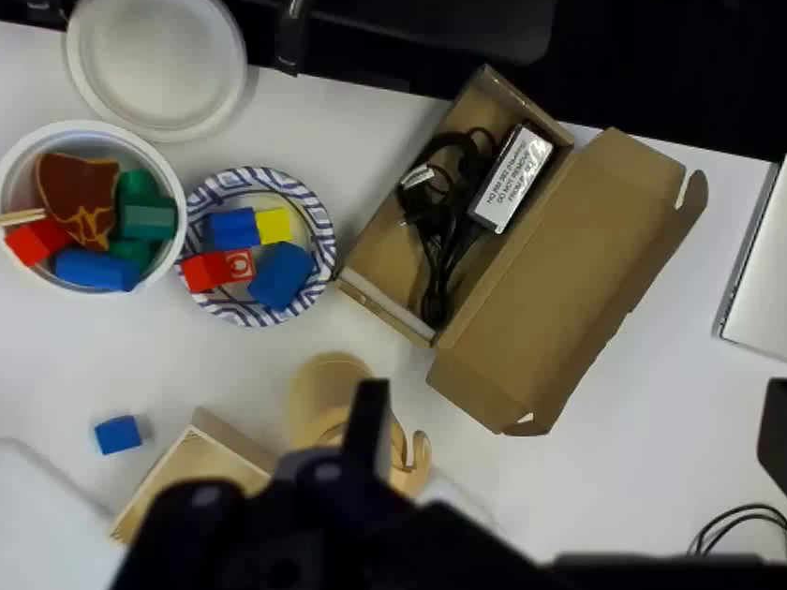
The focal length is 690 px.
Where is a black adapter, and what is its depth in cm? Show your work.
Position in the image: (482, 219)
Opposite edges: (403, 176), (485, 229)
Apparent span = sqrt((485 - 403)**2 + (229 - 176)**2) = 98 px
Physical span ~ 9.7 cm
Distance = focal length * physical span / apparent span = 690 * 9.7 / 98 = 68.3 cm
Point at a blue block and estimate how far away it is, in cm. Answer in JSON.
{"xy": [118, 434], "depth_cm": 67.1}
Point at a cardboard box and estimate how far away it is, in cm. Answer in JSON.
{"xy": [566, 280], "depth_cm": 74.4}
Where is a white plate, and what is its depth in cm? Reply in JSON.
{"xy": [155, 65], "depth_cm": 63.4}
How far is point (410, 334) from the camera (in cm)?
70.0
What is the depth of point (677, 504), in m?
0.852
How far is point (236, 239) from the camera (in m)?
0.646
